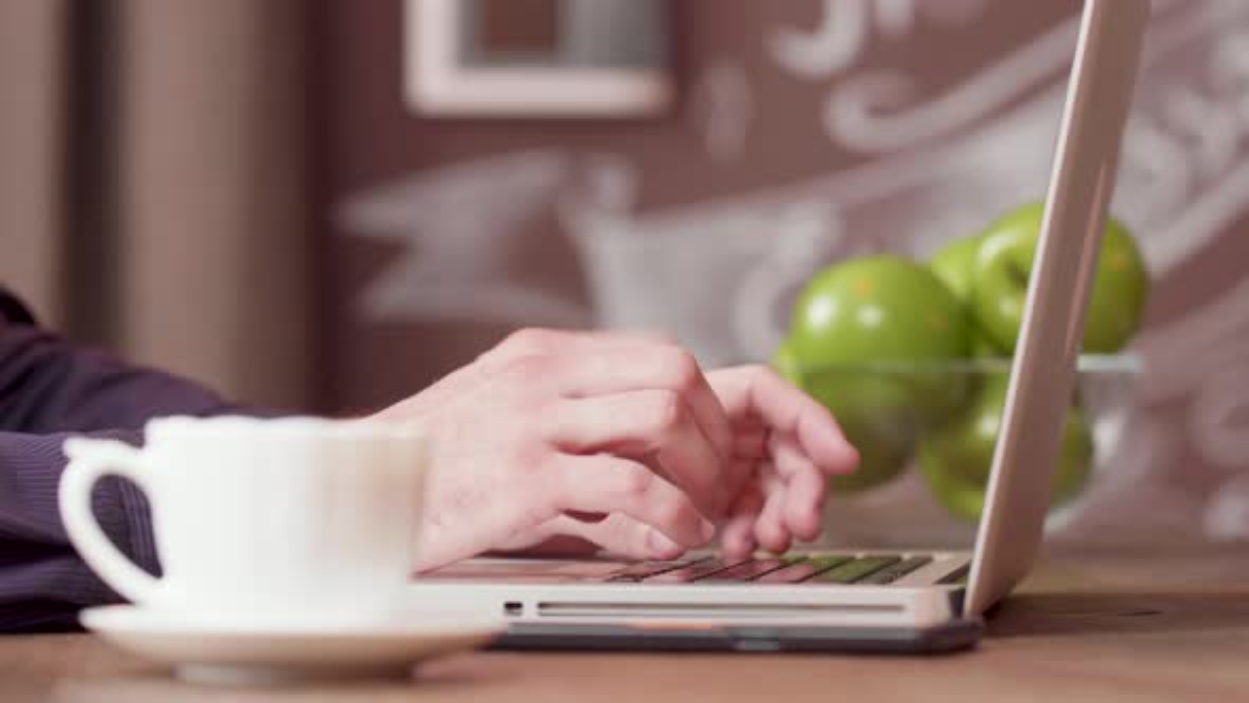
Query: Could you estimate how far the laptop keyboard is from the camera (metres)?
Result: 1.139
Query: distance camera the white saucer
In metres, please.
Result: 0.840
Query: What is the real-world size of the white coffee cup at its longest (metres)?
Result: 0.105
